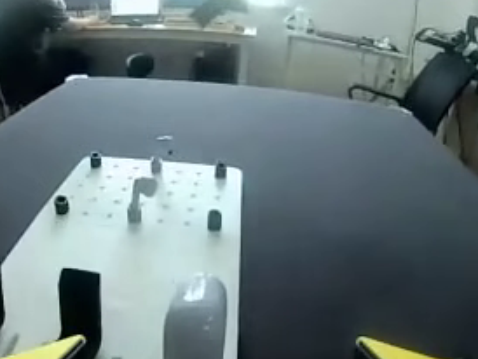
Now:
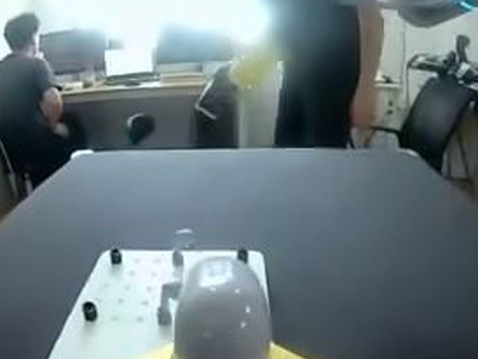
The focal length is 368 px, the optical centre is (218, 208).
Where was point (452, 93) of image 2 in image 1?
[456, 69]
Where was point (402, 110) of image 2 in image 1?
[405, 81]
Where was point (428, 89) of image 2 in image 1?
[433, 63]
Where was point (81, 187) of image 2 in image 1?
[69, 104]
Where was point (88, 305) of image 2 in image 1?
[60, 199]
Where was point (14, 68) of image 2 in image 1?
[18, 1]
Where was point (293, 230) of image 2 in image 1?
[275, 156]
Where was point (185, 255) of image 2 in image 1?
[164, 164]
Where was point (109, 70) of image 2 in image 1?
[113, 10]
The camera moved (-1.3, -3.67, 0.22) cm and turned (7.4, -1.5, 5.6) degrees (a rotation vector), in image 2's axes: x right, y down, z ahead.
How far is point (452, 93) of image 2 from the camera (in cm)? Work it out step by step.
Match in image 1: (456, 69)
Lens distortion: too large to triangulate
Estimated depth ≈ 137.8 cm
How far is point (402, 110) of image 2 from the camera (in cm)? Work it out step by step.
Match in image 1: (405, 81)
Lens distortion: too large to triangulate
Estimated depth ≈ 214.5 cm
